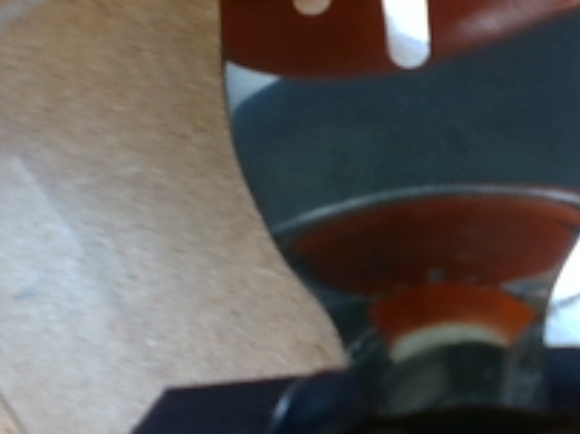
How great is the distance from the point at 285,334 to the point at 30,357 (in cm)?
7.6

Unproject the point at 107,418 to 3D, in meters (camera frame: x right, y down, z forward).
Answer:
(-0.055, 0.061, 0.274)

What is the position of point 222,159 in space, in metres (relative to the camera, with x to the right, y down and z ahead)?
(-0.020, -0.017, 0.265)

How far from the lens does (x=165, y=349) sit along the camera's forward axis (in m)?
0.27

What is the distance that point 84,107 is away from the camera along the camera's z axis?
26.4 centimetres

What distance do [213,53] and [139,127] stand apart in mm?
31

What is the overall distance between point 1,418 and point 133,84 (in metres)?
0.11

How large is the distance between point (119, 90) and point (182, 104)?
0.74 inches

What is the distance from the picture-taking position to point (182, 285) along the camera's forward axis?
27.0 cm

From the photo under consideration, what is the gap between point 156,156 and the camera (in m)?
0.27

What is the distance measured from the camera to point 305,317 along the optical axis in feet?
0.89

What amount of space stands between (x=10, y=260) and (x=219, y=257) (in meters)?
0.06

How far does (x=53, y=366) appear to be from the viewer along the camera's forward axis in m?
0.27

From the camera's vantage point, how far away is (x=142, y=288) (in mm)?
270

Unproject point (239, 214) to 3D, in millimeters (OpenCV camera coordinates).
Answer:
(-15, -1, 267)

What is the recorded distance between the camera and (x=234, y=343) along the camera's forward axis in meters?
0.27

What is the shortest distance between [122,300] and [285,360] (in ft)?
0.17

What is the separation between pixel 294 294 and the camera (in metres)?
0.27
